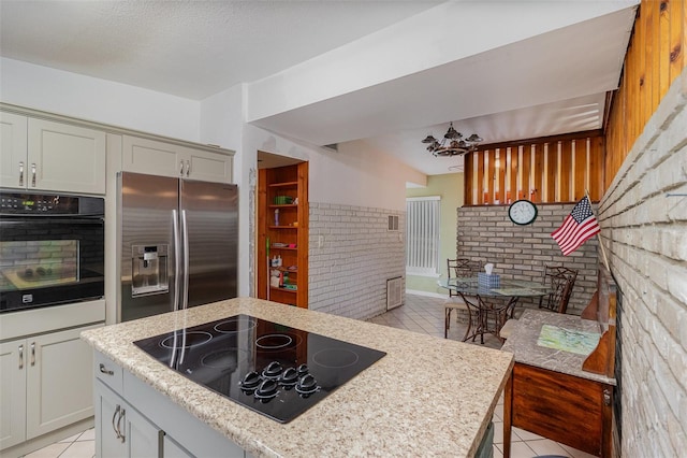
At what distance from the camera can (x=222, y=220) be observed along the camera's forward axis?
293cm

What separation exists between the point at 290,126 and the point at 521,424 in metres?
2.98

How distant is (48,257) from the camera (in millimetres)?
2131

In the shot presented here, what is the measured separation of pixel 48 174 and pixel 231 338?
1769 millimetres

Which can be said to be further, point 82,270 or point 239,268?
point 239,268

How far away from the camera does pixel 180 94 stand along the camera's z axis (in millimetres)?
3285

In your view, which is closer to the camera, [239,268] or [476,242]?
[239,268]

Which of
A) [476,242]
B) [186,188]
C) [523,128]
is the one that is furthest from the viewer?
[476,242]

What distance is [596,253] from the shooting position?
4.06 meters

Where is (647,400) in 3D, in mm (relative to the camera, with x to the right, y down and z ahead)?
(935, 526, 1005)

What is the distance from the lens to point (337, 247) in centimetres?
438

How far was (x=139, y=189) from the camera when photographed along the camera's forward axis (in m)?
2.42

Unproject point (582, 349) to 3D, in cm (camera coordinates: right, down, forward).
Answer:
(151, 76, 206)

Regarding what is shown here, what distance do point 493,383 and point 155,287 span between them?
2458mm

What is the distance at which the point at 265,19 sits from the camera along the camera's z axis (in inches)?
82.3

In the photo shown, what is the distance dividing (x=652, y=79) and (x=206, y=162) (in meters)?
2.91

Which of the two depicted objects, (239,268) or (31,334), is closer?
(31,334)

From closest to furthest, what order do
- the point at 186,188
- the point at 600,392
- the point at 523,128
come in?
the point at 600,392 → the point at 186,188 → the point at 523,128

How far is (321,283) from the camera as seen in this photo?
4.08 metres

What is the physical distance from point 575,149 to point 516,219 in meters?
1.12

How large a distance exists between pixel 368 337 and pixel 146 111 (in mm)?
3075

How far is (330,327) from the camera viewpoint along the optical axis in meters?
1.68

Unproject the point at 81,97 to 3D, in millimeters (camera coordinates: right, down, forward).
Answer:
(-2251, -1128, 2805)
